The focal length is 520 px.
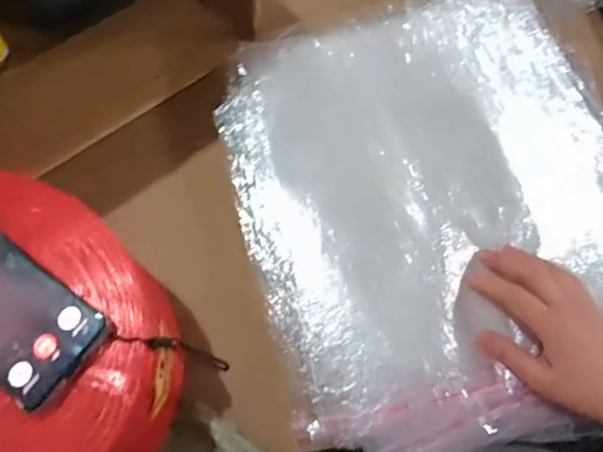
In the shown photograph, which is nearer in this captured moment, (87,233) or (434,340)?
(87,233)

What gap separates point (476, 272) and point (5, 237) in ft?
1.316

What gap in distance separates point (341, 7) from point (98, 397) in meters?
0.555

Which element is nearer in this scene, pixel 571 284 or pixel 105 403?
pixel 105 403

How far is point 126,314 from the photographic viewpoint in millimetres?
374

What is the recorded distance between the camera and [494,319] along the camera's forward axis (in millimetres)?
480

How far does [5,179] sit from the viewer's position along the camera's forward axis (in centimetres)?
41.4

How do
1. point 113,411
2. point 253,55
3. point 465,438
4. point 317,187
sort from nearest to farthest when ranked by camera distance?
point 113,411 < point 465,438 < point 317,187 < point 253,55

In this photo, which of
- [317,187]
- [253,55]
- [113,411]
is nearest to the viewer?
[113,411]

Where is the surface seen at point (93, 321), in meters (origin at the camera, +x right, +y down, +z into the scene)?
(-0.143, 0.066, 0.357)

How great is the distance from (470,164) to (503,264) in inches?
4.29

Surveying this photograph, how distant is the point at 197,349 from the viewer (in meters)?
0.481

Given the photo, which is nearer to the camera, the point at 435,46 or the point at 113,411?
the point at 113,411

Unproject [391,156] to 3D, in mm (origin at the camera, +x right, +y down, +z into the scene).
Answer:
(90, -70, 523)

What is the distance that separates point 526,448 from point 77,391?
485mm

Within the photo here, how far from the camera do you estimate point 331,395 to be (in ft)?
1.450

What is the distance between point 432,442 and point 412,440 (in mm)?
17

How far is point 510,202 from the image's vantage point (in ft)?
1.677

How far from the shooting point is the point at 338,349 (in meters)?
0.452

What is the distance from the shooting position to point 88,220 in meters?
0.405

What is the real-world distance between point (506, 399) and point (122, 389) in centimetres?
32.0

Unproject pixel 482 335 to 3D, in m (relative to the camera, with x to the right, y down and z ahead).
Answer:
(0.161, 0.097, 0.466)

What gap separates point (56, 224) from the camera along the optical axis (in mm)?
400
